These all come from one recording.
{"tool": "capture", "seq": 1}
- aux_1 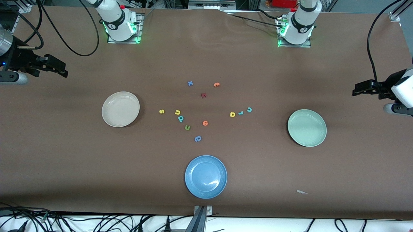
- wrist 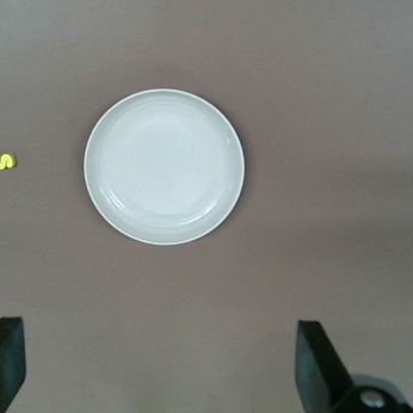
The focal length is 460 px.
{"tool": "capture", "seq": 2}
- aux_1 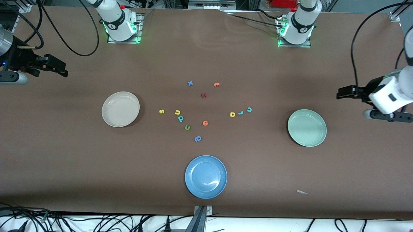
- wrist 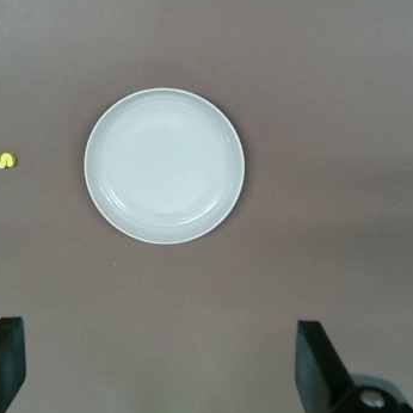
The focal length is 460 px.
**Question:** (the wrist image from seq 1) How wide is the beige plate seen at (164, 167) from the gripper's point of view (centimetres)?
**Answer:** 20.0

